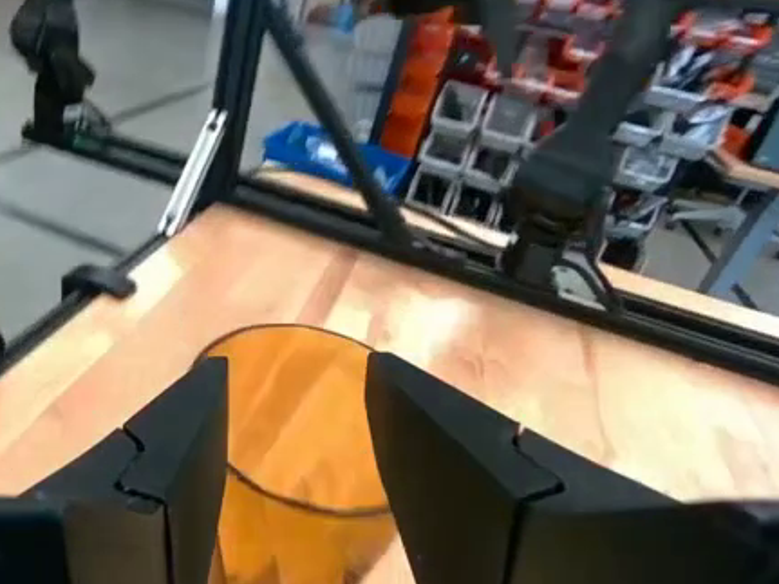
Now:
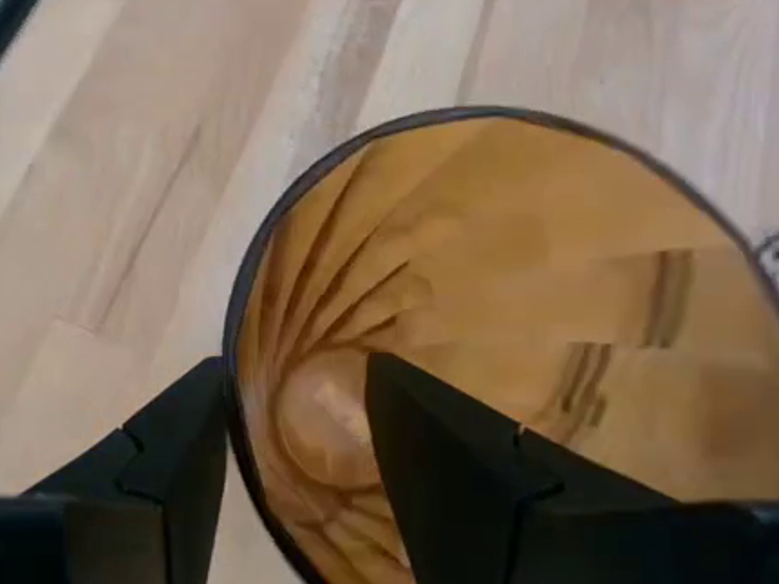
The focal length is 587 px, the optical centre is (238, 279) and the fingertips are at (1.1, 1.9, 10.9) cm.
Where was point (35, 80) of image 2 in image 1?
[43, 375]
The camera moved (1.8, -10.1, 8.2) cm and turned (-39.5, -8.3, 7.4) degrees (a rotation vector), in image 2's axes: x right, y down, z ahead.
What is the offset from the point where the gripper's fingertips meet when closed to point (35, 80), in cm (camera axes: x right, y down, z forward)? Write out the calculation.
In image 1: (43, 375)
Lens distortion: small
Corrected for the turn = (43, 375) rotated by (39.5, 8.3, -7.4) degrees = (105, -34)
Parallax in y = -34 - 80 = -114 px
Pixels from centre = -34 - 279 = -313 px
Depth = (focal length * move down - pixels from centre * move ahead) / parallax = (587 * (-10.1) - (-313) * 8.2) / (-114) = (-5928.7 - (-2566.6)) / (-114) = -3362.1 / (-114) = 29.5 cm
Right of the camera = (x - centre x) * depth / focal length = (35 - 238) * 29.5 / 587 = -10.2 cm
Down from the camera = (y - centre y) * depth / focal length = (80 - 279) * 29.5 / 587 = -10.0 cm
From the fingertips = (right, down, depth) - fingertips = (-10.2, -10.0, 29.5) - (1.1, 1.9, 10.9) = (-11.3, -11.9, 18.6) cm
Between the fingers? no
